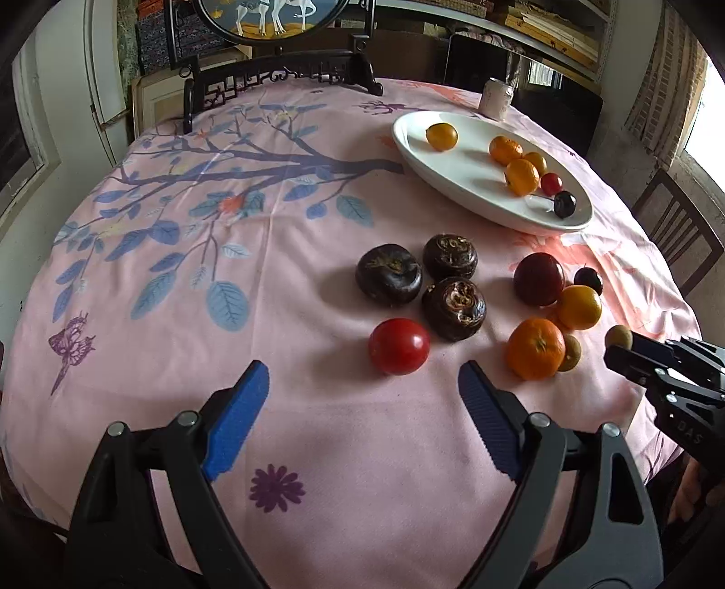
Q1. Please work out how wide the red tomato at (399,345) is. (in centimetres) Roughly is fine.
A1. 3 centimeters

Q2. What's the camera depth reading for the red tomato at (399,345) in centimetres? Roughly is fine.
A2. 13 centimeters

